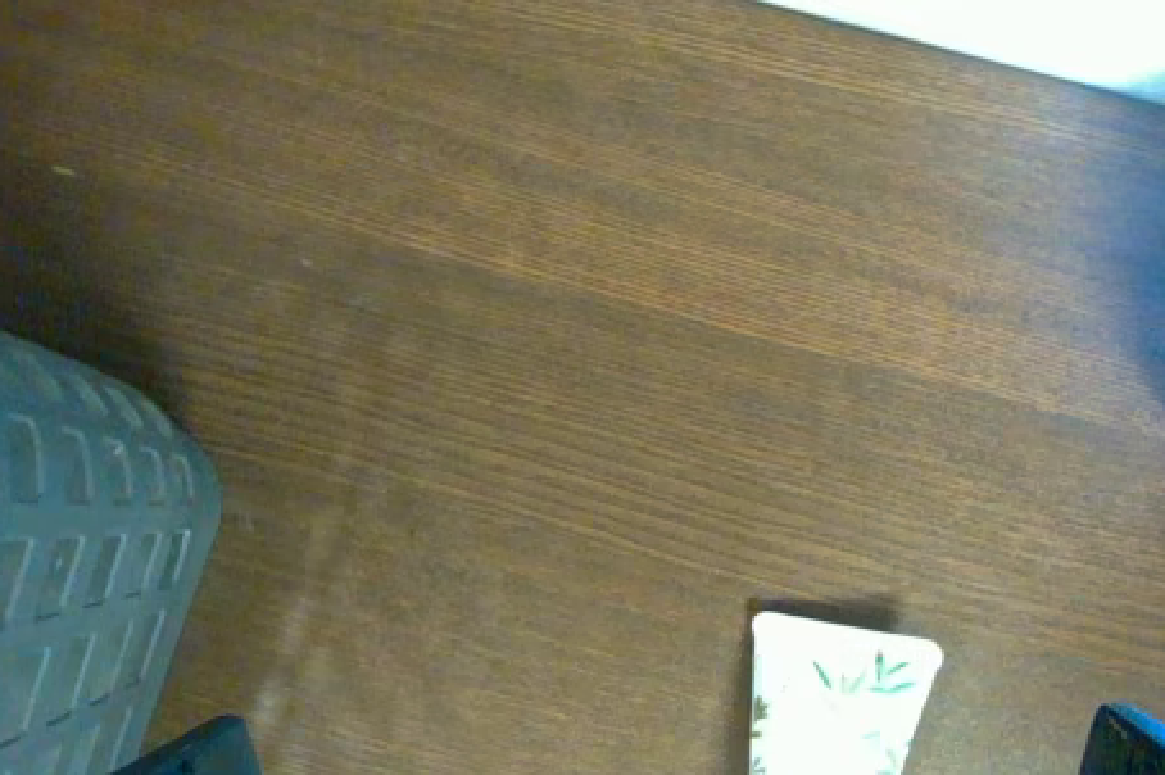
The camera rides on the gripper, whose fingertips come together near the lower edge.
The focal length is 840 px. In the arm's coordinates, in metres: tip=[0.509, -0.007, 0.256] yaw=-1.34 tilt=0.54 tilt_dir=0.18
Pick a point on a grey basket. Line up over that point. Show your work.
Grey basket: at (34, 483)
Going straight down, the gripper lands at: (654, 595)
Gap right in the image ≈ -0.163 m
Gap up in the image ≈ 0.036 m
Image right, in the arm's axes = (cos(yaw), sin(yaw)) = (cos(-1.34), sin(-1.34)) = (0.229, -0.973)
Image up, in the arm's axes = (-sin(yaw), cos(yaw)) = (0.973, 0.229)
Move = gap right × image right + gap up × image up = -0.163 × (0.229, -0.973) + 0.036 × (0.973, 0.229) = (-0.002, 0.167) m
New position = tip + move = (0.509, -0.007) + (-0.002, 0.167) = (0.507, 0.160) m
Length of the move = √((-0.002)² + 0.167²) = 0.167 m
Lined up before the move (within 0.02 m)? 0.167 ≥ 0.02, so no
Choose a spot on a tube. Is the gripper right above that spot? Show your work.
Tube: at (842, 678)
Going straight down, the gripper lands at: (654, 595)
Gap right in the image ≈ 0.076 m
Gap up in the image ≈ -0.031 m
Image right, in the arm's axes = (cos(yaw), sin(yaw)) = (cos(-1.34), sin(-1.34)) = (0.229, -0.973)
Image up, in the arm's axes = (-sin(yaw), cos(yaw)) = (0.973, 0.229)
Move = gap right × image right + gap up × image up = 0.076 × (0.229, -0.973) + (-0.031) × (0.973, 0.229) = (-0.013, -0.081) m
New position = tip + move = (0.509, -0.007) + (-0.013, -0.081) = (0.496, -0.088) m
Length of the move = √((-0.013)² + (-0.081)²) = 0.082 m
Lined up (within 0.02 m)? 0.082 ≥ 0.02, so no
